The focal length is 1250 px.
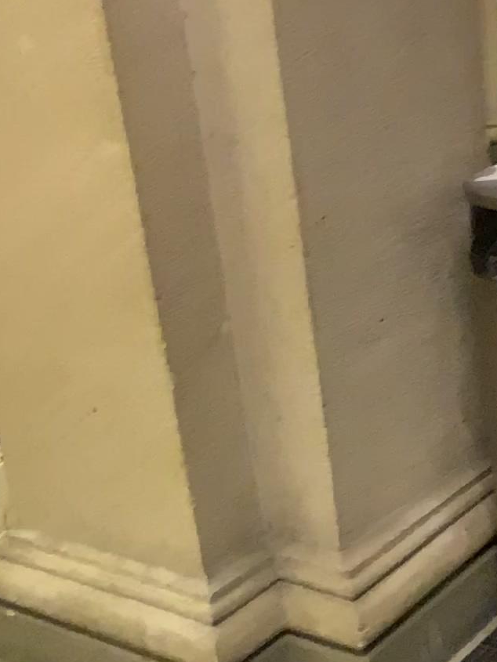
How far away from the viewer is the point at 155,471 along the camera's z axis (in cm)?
221

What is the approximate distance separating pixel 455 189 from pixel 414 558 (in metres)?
0.72

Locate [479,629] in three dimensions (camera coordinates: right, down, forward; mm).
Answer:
(463, 600, 2449)

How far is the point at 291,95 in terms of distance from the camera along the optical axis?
2.06 meters

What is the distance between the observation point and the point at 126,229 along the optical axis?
207cm

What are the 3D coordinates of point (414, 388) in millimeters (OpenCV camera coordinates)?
(322, 113, 2408)

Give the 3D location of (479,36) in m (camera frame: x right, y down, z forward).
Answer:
(0.45, -0.57, 2.45)

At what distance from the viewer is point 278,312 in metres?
2.17

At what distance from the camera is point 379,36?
7.29ft

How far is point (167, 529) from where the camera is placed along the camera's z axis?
7.33 feet

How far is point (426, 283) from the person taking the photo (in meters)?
2.39

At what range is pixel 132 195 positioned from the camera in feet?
6.75

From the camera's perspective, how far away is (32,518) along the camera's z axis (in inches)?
99.5
